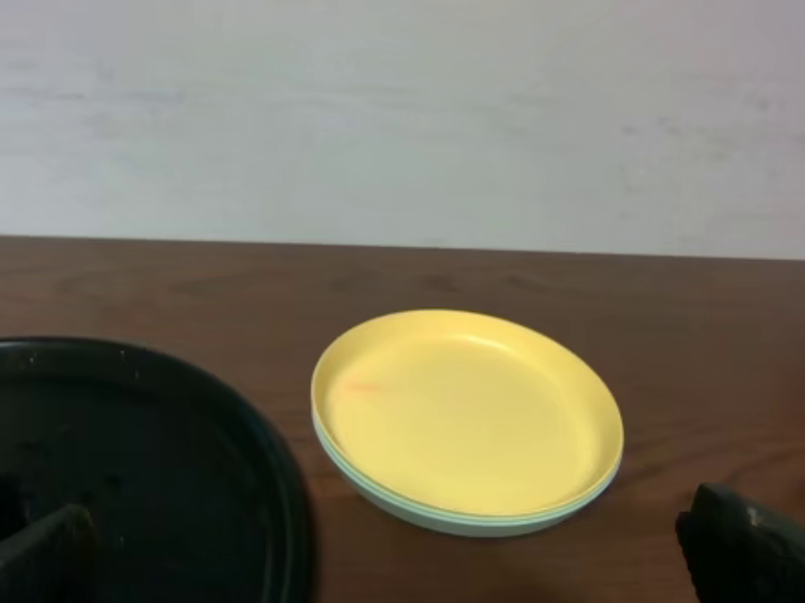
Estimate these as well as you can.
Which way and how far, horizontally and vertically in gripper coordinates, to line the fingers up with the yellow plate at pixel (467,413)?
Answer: right by 5.7 centimetres, down by 13.5 centimetres
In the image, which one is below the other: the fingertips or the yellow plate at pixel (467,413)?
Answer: the fingertips
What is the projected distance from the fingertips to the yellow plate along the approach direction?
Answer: 24.8 centimetres
